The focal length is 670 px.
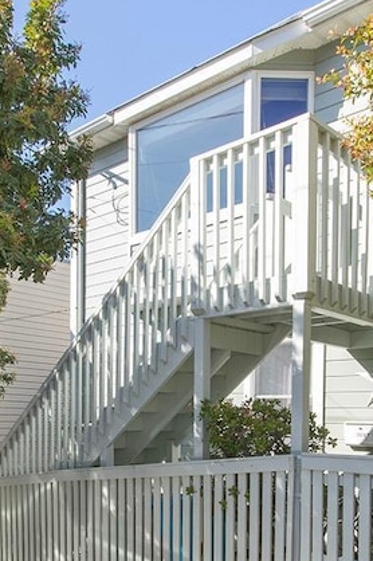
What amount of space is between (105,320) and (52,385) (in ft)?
3.41

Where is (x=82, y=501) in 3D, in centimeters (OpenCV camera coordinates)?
(-95, 202, 596)

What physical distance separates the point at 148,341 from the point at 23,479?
2.12m

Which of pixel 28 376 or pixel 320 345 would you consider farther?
pixel 28 376

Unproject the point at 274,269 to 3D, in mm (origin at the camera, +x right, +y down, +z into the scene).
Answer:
(651, -72, 4995)

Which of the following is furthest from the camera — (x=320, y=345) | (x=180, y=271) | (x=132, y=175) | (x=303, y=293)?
(x=132, y=175)

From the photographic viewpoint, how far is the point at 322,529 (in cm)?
412

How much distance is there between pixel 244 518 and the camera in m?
4.52

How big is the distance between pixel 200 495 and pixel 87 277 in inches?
220

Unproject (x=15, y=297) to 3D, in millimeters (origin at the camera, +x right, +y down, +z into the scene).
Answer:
(-2832, 305, 11135)

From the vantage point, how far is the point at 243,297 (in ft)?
17.0

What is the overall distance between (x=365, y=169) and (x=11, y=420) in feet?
26.5

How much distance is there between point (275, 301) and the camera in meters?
4.98

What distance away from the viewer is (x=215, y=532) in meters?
4.70

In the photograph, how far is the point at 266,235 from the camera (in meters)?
5.08

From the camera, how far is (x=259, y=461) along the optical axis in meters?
4.48

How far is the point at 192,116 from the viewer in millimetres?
8667

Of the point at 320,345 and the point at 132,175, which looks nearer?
the point at 320,345

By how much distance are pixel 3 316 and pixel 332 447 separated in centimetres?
650

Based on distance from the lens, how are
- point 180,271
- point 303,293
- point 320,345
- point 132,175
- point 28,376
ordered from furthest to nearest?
point 28,376, point 132,175, point 320,345, point 180,271, point 303,293

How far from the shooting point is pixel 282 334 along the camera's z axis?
19.6 feet

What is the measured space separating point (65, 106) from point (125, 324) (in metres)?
1.96

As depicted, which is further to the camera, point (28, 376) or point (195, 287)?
point (28, 376)
